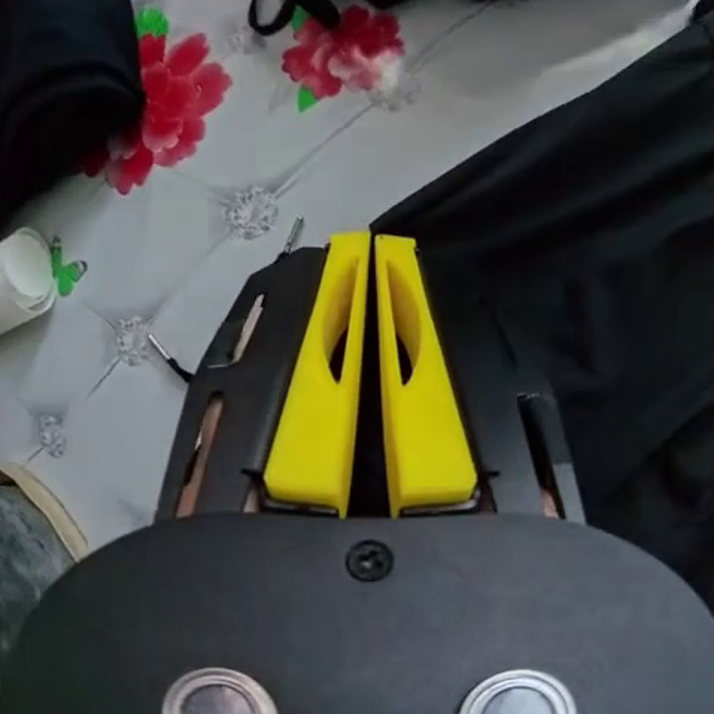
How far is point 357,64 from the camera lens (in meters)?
0.223

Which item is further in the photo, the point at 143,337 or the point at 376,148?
the point at 143,337

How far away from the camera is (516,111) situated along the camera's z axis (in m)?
0.209

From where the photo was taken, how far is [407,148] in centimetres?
22.3

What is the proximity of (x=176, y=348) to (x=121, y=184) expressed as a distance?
0.423 ft

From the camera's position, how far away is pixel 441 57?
0.700 feet

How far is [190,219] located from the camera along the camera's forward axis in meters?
0.251

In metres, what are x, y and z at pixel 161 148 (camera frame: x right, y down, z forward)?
(-0.142, -0.139, 0.253)

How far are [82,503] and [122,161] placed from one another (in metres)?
0.264

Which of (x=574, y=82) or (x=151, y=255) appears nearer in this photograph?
(x=574, y=82)

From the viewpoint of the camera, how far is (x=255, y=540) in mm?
58

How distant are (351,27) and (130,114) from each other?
0.170m

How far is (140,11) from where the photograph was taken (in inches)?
9.90

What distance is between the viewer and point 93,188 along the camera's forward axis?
26.7 cm

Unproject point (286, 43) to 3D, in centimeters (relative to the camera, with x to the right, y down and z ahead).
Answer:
(-5.2, -21.0, 23.0)

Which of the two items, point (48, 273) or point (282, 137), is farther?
point (48, 273)

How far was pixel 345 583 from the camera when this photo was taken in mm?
55

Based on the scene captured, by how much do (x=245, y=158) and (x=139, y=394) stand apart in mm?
173

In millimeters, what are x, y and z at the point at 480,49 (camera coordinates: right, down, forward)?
(80, -190, 208)

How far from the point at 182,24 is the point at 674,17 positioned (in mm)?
390

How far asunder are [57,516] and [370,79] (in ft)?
1.288
